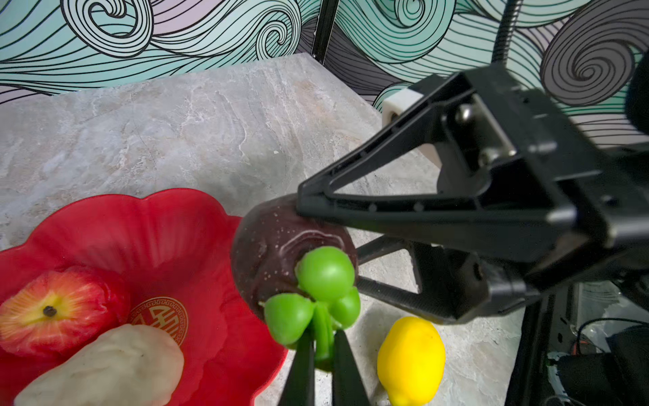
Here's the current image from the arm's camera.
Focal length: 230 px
Operator: what depth is the mangosteen at (x=281, y=253) at
Options: 8.9 cm | 5.6 cm
Robot: 8.9 cm
Operator: For the spot at (x=242, y=289) and the spot at (x=163, y=120), which is farther from the camera?
Options: the spot at (x=163, y=120) | the spot at (x=242, y=289)
Robot: the spot at (x=163, y=120)
Operator: I need to know: is the spot at (x=487, y=308) over 30 cm from the camera?
Options: Yes | No
Robot: No
Operator: Of the spot at (x=67, y=52) and the spot at (x=487, y=24), which one is farther from the camera?
Options: the spot at (x=67, y=52) | the spot at (x=487, y=24)
Robot: the spot at (x=487, y=24)
Operator: What is the distance between the camera and the spot at (x=253, y=61)?
Options: 118.1 cm | 54.1 cm
Robot: 54.1 cm
Operator: Depth reading at the spot at (x=406, y=292)?
Options: 29.8 cm | 2.8 cm | 6.2 cm | 13.6 cm
Robot: 13.6 cm
